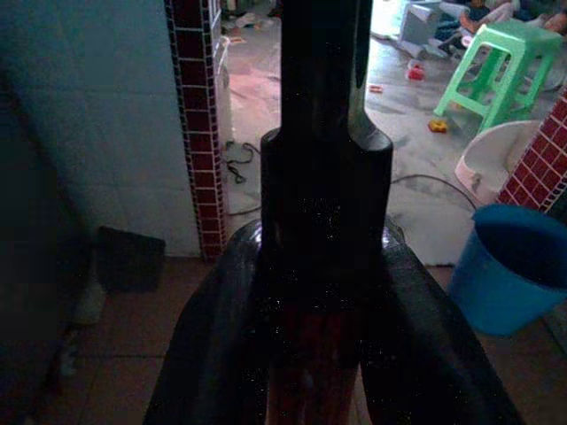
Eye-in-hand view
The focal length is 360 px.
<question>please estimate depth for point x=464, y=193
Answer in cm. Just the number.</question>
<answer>126.4</answer>
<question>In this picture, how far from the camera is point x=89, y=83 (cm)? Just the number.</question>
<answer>64.6</answer>
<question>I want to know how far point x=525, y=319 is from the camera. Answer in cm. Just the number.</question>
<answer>80.3</answer>
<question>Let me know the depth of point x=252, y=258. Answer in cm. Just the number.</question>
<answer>7.1</answer>
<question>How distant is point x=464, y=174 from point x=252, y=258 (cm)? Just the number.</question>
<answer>138.3</answer>
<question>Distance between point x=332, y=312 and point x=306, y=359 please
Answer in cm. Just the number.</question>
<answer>1.5</answer>
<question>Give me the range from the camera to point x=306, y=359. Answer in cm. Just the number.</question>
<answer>7.7</answer>
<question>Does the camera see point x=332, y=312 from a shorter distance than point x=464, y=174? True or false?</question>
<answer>True.</answer>
